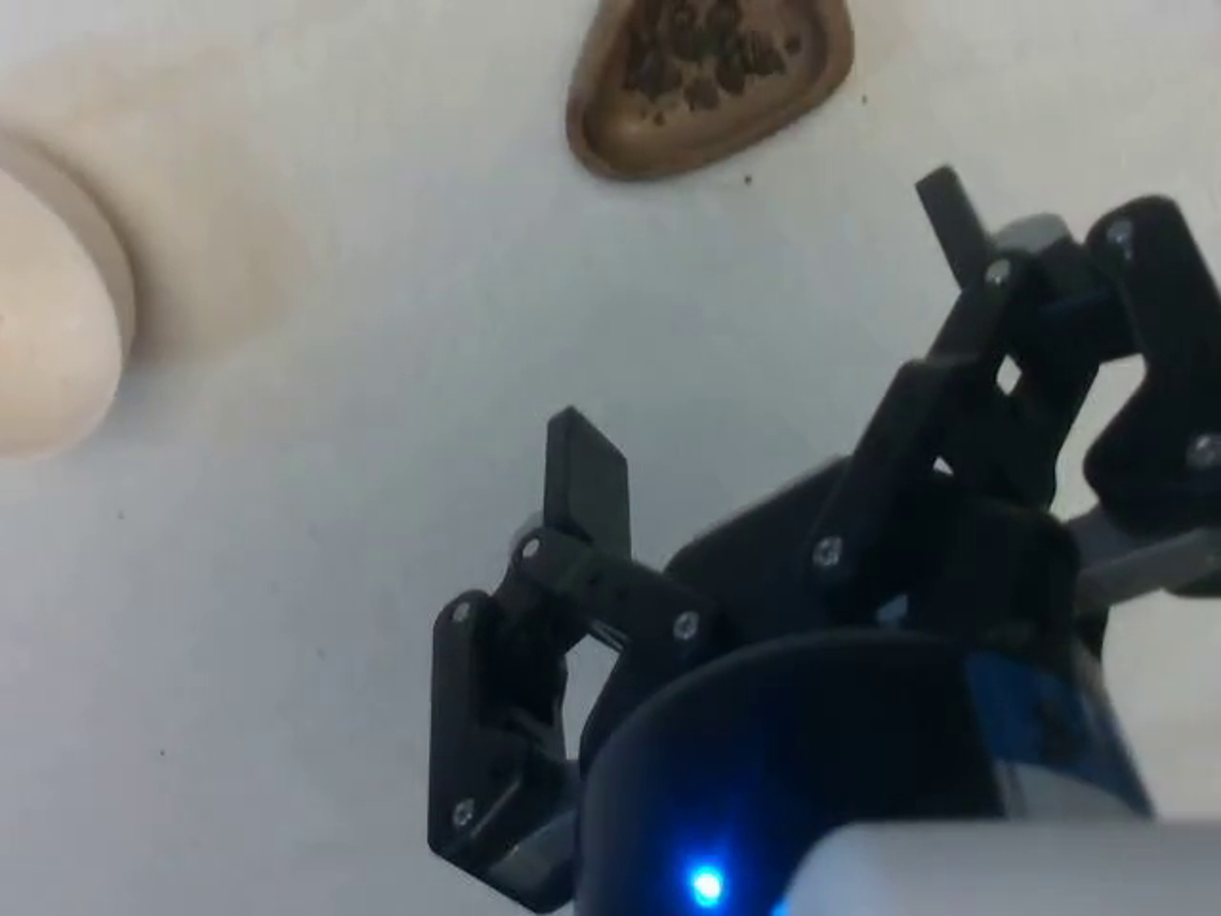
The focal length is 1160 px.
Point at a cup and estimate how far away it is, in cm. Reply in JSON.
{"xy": [50, 306], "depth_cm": 43.9}
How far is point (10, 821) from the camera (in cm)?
62.2
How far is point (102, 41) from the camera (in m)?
0.390
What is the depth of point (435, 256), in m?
0.425
